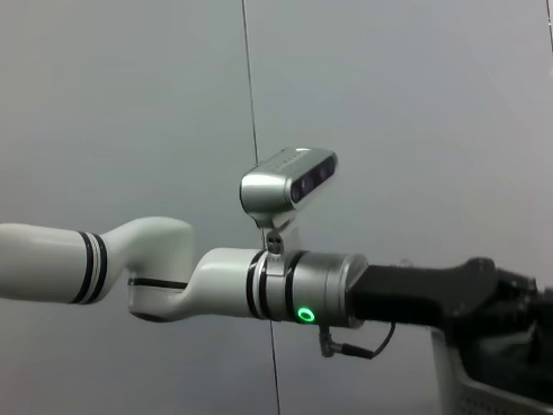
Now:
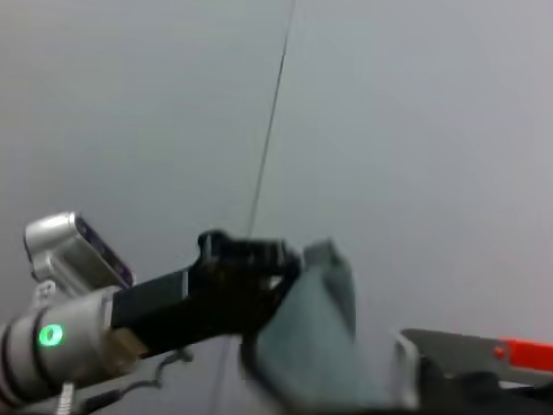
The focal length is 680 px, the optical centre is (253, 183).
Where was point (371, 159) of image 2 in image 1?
[356, 186]
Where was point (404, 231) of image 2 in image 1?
[404, 243]
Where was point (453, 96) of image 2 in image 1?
[410, 113]
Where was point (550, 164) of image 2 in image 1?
[512, 150]
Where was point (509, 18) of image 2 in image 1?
[438, 36]
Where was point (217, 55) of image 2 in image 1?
[197, 131]
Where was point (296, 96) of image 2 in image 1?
[275, 148]
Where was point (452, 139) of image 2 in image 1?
[421, 150]
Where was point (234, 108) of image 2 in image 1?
[224, 173]
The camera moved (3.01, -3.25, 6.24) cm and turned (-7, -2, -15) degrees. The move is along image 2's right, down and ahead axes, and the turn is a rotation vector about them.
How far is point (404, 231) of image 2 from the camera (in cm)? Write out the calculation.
In image 1: (404, 243)
Lens distortion: small
Corrected for the turn = (404, 243) rotated by (7, 2, 15) degrees = (418, 201)
Parallax in y = 201 - 231 = -30 px
Pixels from centre = 201 - 183 = 18 px
Depth = (focal length × move down - pixels from centre × move ahead) / parallax = (680 × (-3.25) - 18 × 6.24) / (-30) = (-2210 - 112.32) / (-30) = -2322.32 / (-30) = 77.4 cm
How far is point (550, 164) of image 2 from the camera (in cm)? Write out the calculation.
In image 1: (512, 150)
Lens distortion: small
Corrected for the turn = (512, 150) rotated by (7, 2, 15) degrees = (552, 139)
Parallax in y = 139 - 164 = -25 px
Pixels from centre = 139 - 183 = -44 px
Depth = (focal length × move down - pixels from centre × move ahead) / parallax = (680 × (-3.25) - (-44) × 6.24) / (-25) = (-2210 - (-274.56)) / (-25) = -1935.44 / (-25) = 77.4 cm
